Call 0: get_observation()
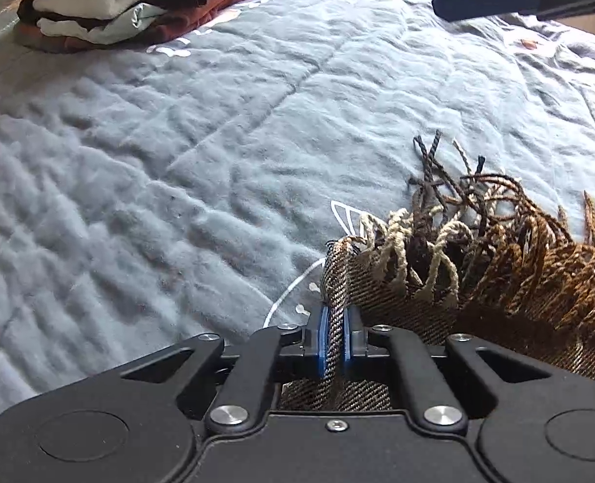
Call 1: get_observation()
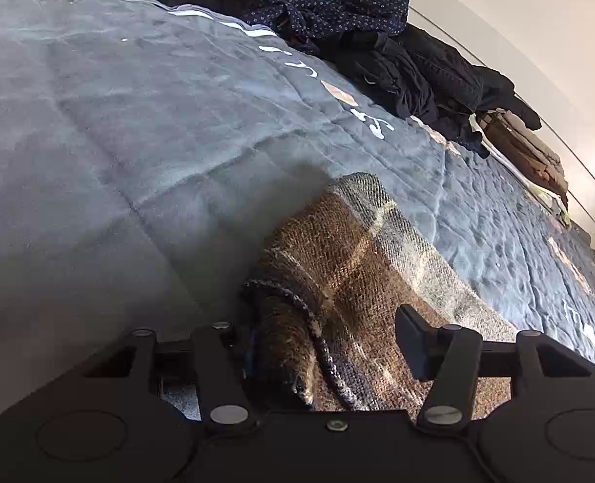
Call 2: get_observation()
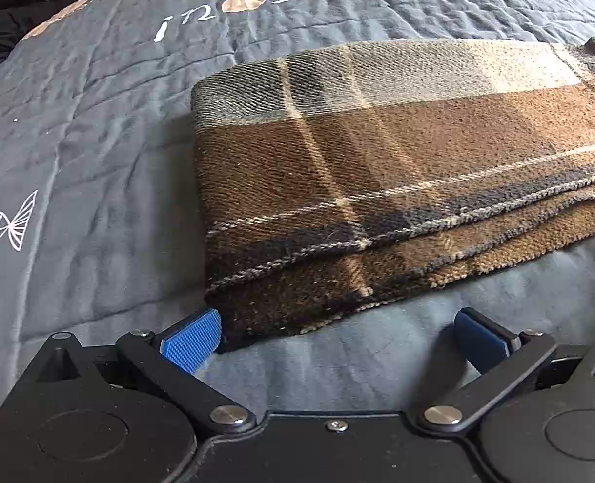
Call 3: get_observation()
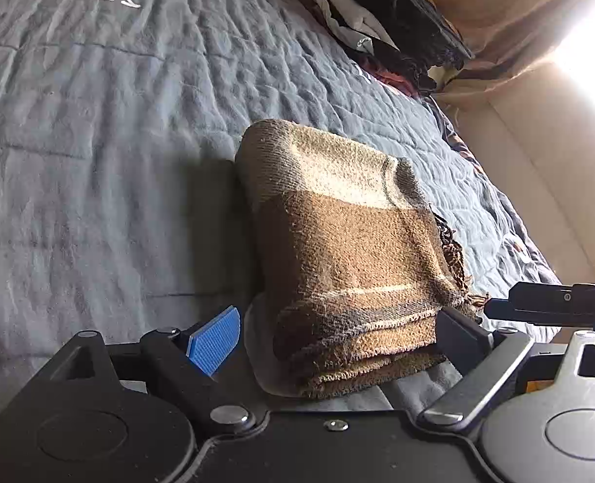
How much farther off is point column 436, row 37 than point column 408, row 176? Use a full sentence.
The difference in camera distance, point column 436, row 37 minus point column 408, row 176, is 0.224 m.
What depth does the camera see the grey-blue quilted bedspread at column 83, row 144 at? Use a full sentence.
Seen from the camera, the grey-blue quilted bedspread at column 83, row 144 lies at a depth of 0.193 m.
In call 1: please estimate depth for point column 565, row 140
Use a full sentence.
From where the picture was taken, point column 565, row 140 is about 1.472 m away.
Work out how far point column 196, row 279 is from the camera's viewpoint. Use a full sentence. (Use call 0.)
Point column 196, row 279 sits 0.190 m from the camera.
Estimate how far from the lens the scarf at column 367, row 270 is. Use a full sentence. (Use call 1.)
The distance between the lens and the scarf at column 367, row 270 is 0.185 m.
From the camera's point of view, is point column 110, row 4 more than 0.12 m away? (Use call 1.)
yes
